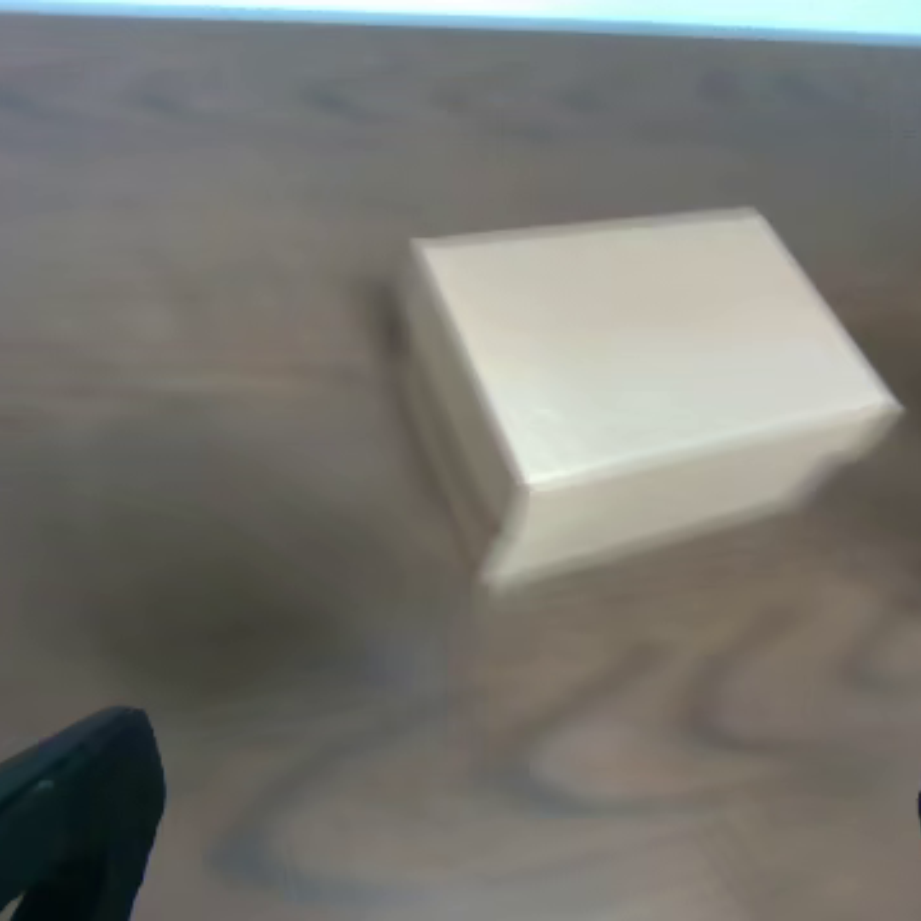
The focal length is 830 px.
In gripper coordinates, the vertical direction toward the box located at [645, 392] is down.
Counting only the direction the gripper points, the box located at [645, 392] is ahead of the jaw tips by 26.2 centimetres.
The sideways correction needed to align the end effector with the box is 4.7 centimetres right.
